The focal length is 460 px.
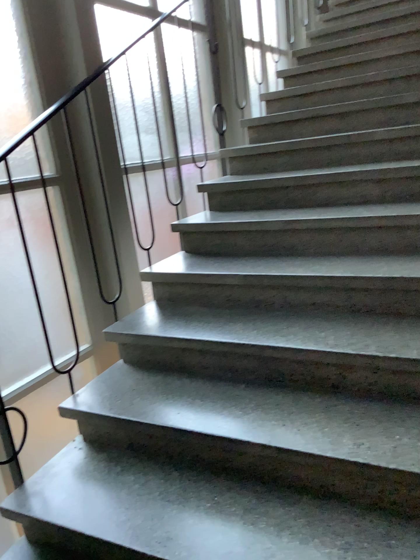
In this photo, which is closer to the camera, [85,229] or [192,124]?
[85,229]

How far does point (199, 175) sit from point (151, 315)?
134 cm

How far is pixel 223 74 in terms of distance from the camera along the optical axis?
9.14 feet

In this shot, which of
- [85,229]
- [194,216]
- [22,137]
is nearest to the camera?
[22,137]

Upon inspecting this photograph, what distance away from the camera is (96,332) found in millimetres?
2406

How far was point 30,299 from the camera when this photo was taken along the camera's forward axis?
206 cm

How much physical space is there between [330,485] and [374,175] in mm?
1444

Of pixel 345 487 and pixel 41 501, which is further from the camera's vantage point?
pixel 41 501

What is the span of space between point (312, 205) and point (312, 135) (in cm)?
75

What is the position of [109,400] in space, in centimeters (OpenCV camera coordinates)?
(-35, 45, 165)

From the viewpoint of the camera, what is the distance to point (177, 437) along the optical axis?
4.84ft

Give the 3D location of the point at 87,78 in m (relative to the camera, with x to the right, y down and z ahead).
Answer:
(-0.56, -0.89, 2.12)

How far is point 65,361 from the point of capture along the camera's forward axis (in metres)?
2.22

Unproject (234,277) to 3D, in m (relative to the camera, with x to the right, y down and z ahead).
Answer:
(0.10, 0.02, 1.90)

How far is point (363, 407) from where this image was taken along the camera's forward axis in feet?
4.65

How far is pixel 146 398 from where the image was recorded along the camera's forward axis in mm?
1631

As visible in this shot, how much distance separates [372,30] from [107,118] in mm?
2181

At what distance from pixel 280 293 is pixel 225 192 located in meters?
0.81

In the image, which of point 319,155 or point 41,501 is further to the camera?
point 319,155

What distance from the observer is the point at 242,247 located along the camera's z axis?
7.28ft

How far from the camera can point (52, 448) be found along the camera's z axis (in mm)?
2084

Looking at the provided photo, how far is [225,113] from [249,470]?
6.95 feet

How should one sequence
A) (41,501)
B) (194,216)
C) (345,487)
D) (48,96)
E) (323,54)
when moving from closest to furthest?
(345,487), (41,501), (48,96), (194,216), (323,54)
